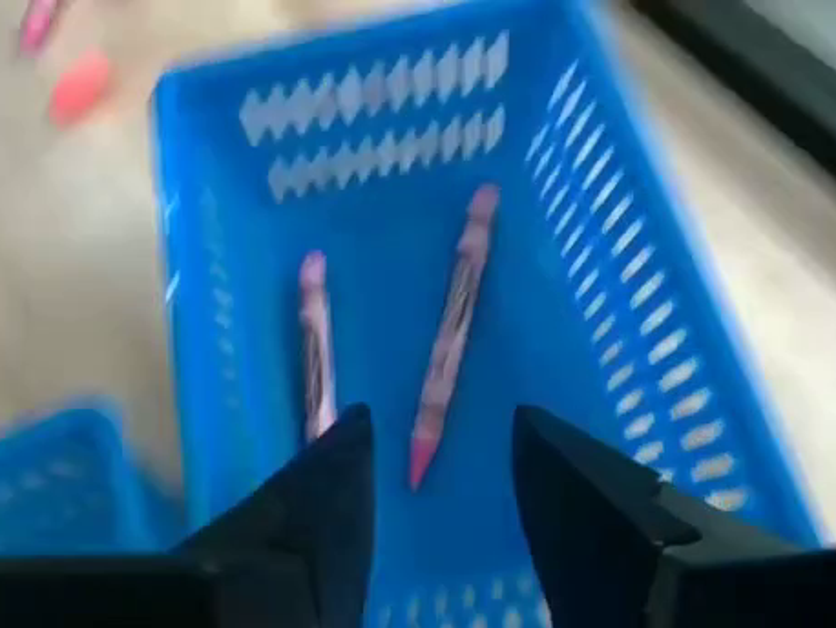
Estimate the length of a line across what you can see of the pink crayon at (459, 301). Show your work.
Actual size ≈ 9.8 cm
Edge pixels: (413, 488), (488, 185)
Size in the image = √((488 - 413)² + (488 - 185)²) = 312 px
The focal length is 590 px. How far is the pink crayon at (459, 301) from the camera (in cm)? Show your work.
Depth = focal length × actual size / size in the image = 590 × 9.8 / 312 = 18.5 cm
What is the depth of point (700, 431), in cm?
12.9
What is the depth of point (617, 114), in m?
0.14
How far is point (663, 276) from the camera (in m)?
0.14
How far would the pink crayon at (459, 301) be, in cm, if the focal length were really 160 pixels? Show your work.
Depth = focal length × actual size / size in the image = 160 × 9.8 / 312 = 5.0 cm
